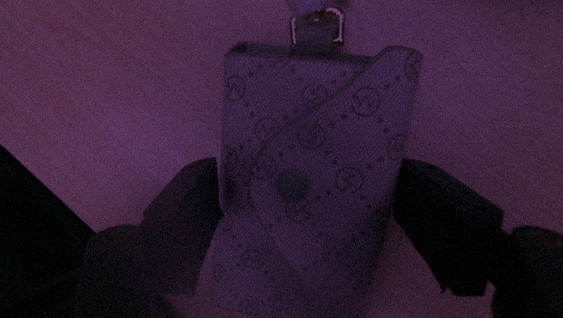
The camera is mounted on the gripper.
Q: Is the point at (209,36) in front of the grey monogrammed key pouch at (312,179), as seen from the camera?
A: No
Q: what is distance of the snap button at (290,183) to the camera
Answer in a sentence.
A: The range from the camera to the snap button at (290,183) is 9.0 cm.
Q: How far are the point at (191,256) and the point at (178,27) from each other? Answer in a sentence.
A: The distance separating the point at (191,256) and the point at (178,27) is roughly 9.2 cm.
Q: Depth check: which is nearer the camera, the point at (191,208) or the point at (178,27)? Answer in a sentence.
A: Weighing the point at (191,208) against the point at (178,27) for camera distance, the nearer is the point at (191,208).
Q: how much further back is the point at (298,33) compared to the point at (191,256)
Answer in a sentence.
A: In this image, the point at (298,33) is behind the point at (191,256) by roughly 2.5 cm.
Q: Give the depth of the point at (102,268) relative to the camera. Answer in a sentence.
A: Judging by eye, the point at (102,268) is 5.5 cm from the camera.
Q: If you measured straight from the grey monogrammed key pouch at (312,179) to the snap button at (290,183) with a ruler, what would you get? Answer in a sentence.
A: The vector from the grey monogrammed key pouch at (312,179) to the snap button at (290,183) has a length of 0.7 cm.
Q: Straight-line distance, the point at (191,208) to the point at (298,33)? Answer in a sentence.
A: The estimated distance from the point at (298,33) to the point at (191,208) is 6.7 cm.
